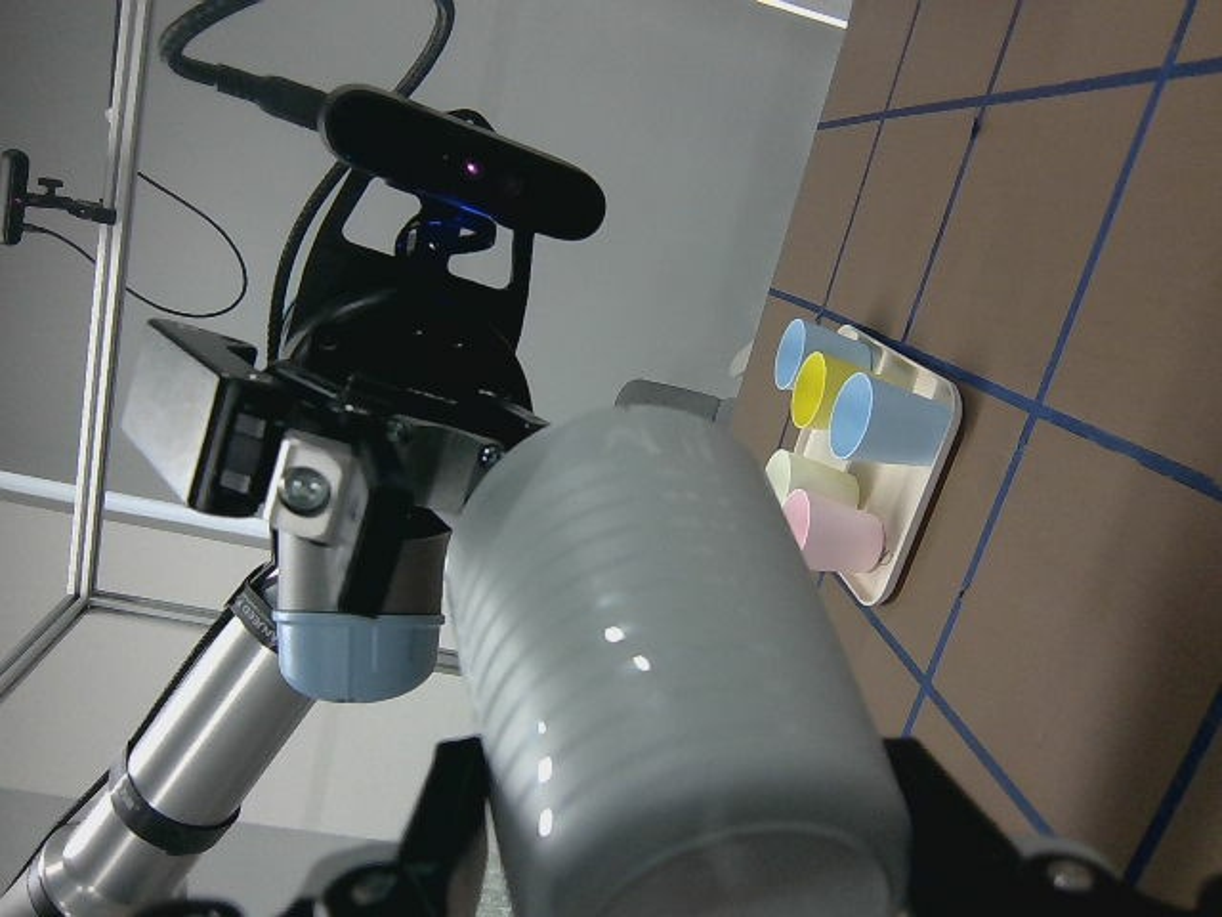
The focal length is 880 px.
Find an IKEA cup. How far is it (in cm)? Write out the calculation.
Location: (884, 421)
Edge pixels: (833, 409), (940, 445)
Span in pixels = √((940 - 833)² + (445 - 409)²) = 113 px
Real span ≈ 9.8 cm
Depth = focal length · real span / span in pixels = 880 · 9.8 / 113 = 76.3 cm
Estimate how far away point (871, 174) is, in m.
1.046
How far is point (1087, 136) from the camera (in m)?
0.659
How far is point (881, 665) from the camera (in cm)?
79.6
